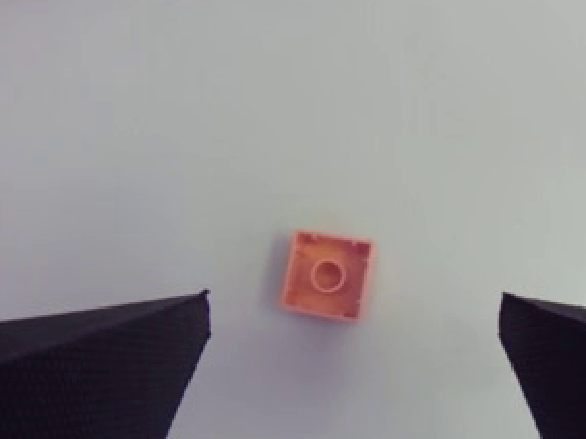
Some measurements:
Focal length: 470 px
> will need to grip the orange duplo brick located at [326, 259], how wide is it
3.1 centimeters
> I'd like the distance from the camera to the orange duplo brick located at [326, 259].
17.9 centimeters
